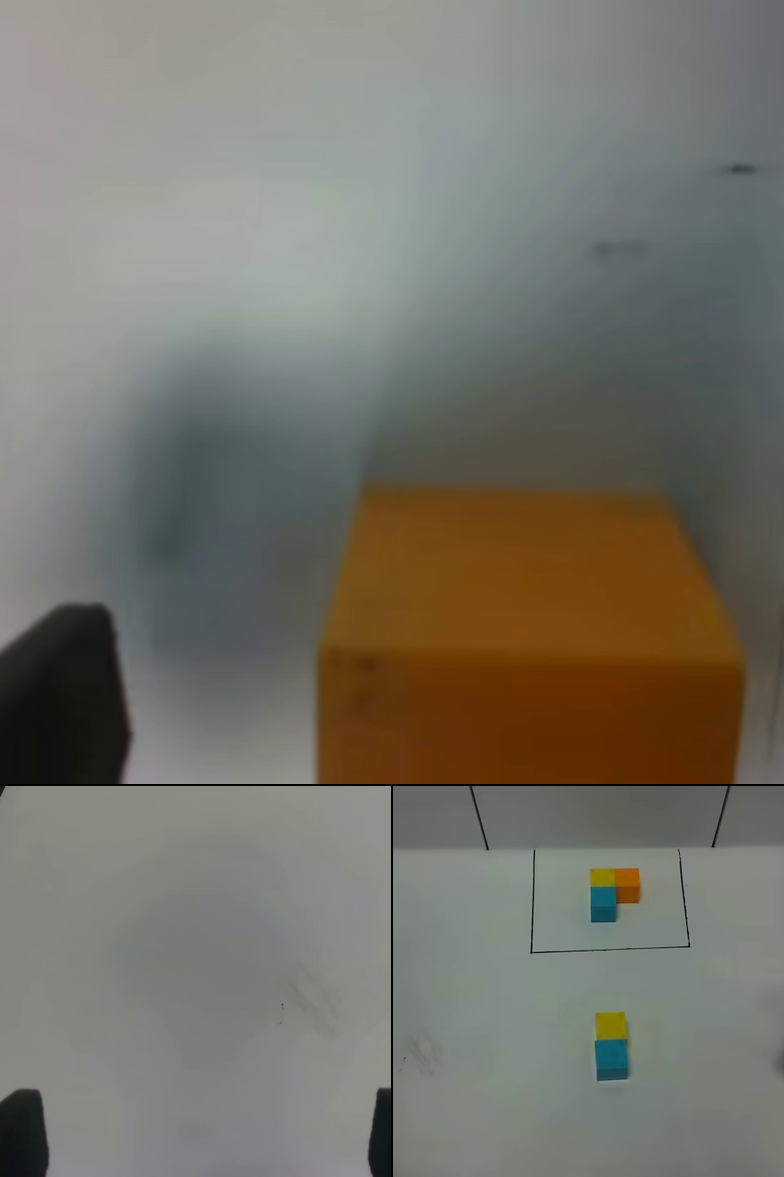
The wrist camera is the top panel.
how far is the orange cube at (531,639) from the spot at pixel (54,87) in real life
Measure in cm. Tell me briefly.
Roughly 9.0 cm.
Compare the depth of the orange cube at (531,639) and the spot at pixel (54,87). Which is farther? Answer in a sentence.
The farther one is the spot at pixel (54,87).
Tell me how far it is between the spot at pixel (642,263) and the spot at pixel (210,424). Measure in cm. Tell me briefly.
Around 6.1 cm.
Measure how far the spot at pixel (335,309) and the spot at pixel (742,246) are from each other. Measure in cm. Tell me briefly.
Roughly 5.3 cm.
Find the distance between the spot at pixel (556,294) and the camera. Measure in cm. Answer in a sentence.
It's roughly 13.0 cm from the lens.
